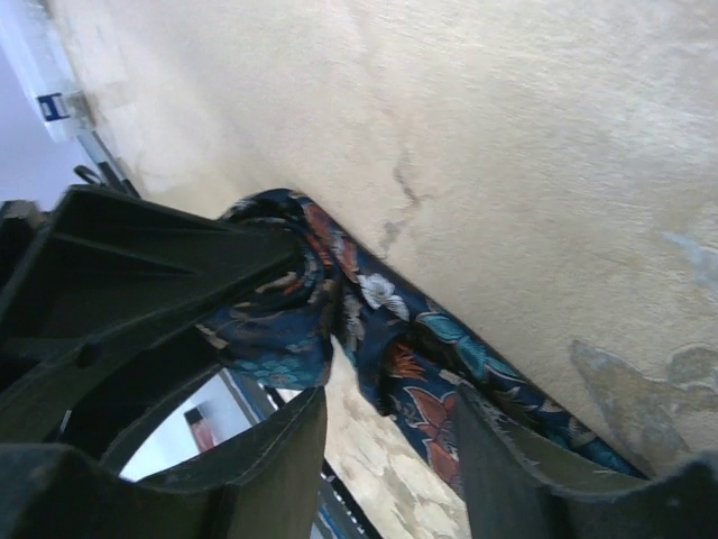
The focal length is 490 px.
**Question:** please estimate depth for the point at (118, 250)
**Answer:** Around 167 millimetres.

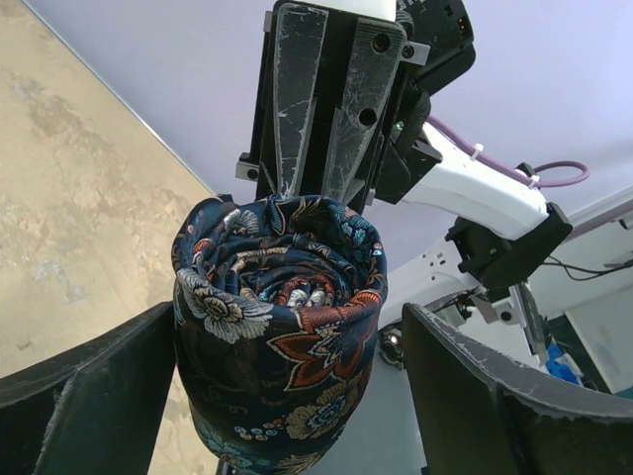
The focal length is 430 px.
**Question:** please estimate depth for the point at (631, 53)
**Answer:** Around 640 millimetres.

